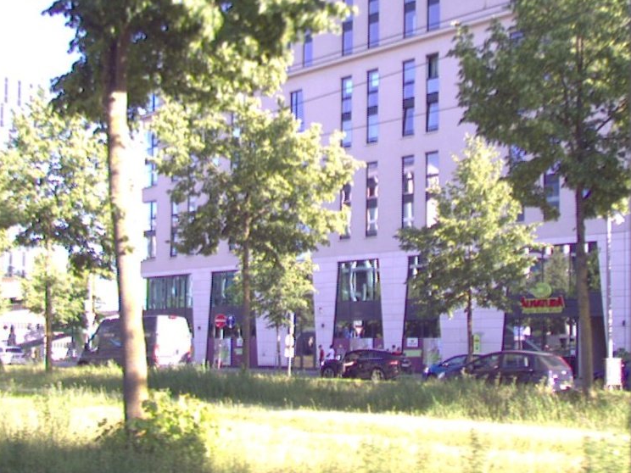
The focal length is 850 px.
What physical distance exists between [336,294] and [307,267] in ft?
48.1

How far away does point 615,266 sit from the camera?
42.1 meters

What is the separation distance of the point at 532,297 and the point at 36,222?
2581 cm

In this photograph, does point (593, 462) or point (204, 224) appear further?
point (204, 224)

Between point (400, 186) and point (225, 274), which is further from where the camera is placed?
point (225, 274)

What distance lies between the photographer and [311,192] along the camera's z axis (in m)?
24.0

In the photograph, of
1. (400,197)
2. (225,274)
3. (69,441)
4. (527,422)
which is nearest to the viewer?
(69,441)

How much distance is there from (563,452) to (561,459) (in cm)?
98

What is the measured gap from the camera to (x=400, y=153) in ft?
169

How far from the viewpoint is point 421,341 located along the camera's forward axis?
4936 cm

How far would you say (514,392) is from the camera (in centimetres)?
1687

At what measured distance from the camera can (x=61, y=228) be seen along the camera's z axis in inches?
1227

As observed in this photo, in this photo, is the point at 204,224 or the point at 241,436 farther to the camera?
the point at 204,224

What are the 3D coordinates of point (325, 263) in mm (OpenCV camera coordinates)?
(653, 1735, 54731)

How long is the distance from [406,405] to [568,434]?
5.38 m

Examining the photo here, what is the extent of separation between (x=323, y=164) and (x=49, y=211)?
1040cm

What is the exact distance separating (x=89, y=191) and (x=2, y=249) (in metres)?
10.3

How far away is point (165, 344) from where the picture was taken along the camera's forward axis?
34.8m

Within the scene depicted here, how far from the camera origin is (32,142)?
1171 inches

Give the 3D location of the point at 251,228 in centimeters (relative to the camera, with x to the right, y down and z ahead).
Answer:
(-181, -19, 2394)

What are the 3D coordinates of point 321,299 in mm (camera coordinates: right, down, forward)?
(373, 4025, 54620)

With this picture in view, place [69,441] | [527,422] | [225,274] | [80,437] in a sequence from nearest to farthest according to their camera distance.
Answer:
[69,441], [80,437], [527,422], [225,274]

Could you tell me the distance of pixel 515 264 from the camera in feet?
108
